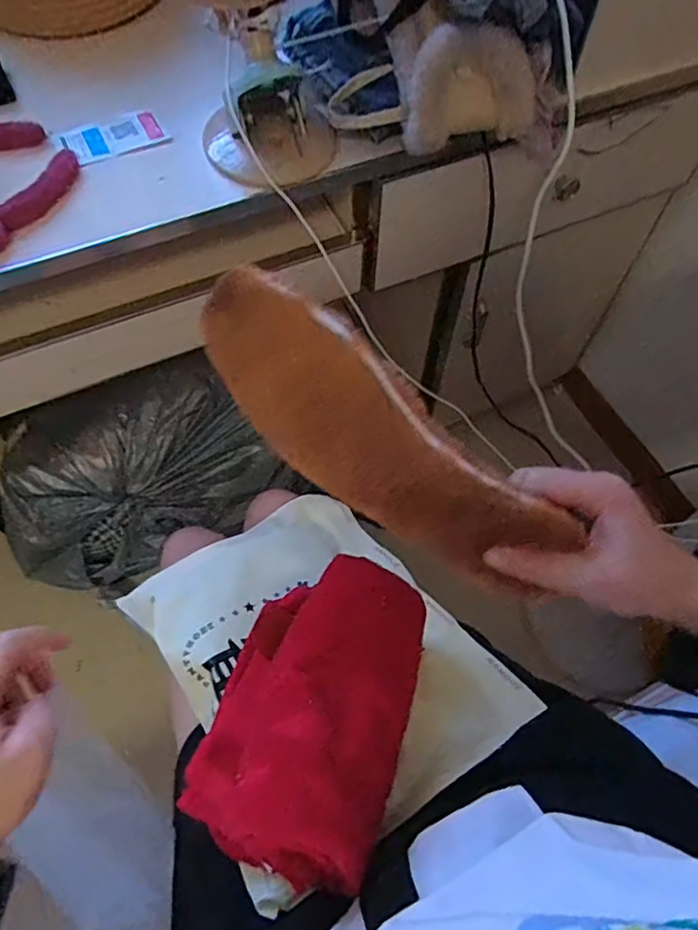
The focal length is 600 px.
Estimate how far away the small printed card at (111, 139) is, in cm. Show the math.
Endpoints: (57, 148), (157, 120)
True size ≈ 10.4 cm
Size in pixels = sqrt((157 - 57)^2 + (148 - 120)^2) = 104 px
Depth = focal length * true size / size in pixels = 600 * 10.4 / 104 = 60.0 cm
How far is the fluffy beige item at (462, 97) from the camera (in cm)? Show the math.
Endpoints: (407, 89), (536, 89)
True size ≈ 11.8 cm
Size in pixels = 536 - 407 = 129 px
Depth = focal length * true size / size in pixels = 600 * 11.8 / 129 = 54.9 cm
